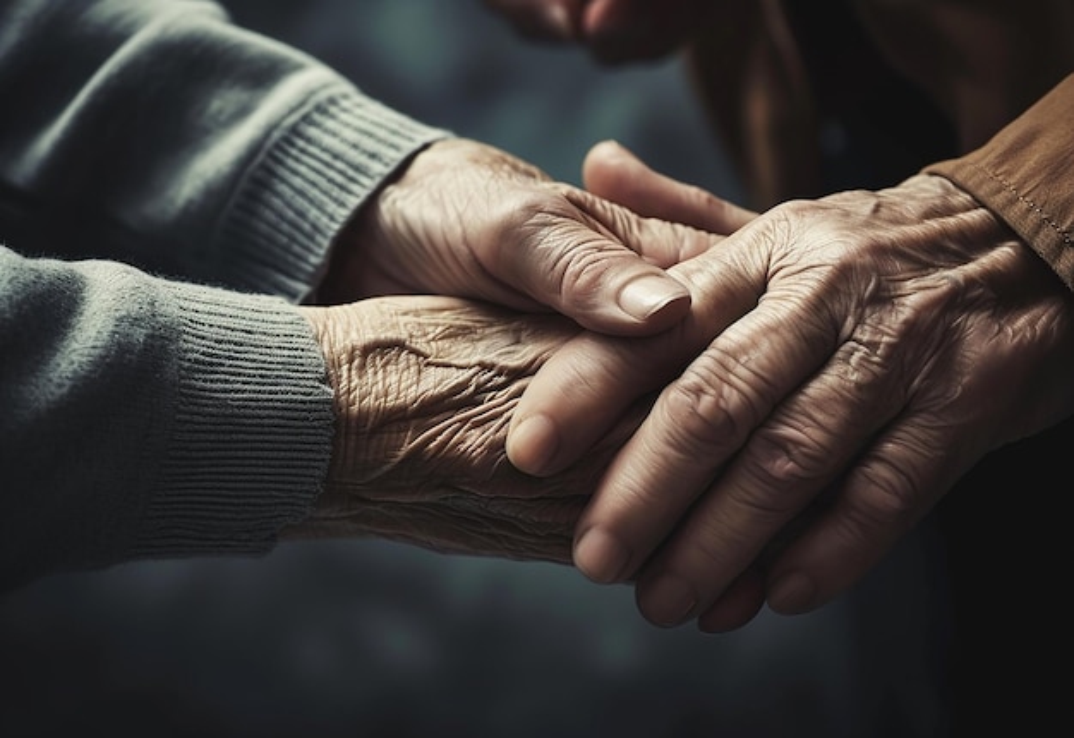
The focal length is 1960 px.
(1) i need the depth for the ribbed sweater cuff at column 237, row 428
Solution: around 0.601 m
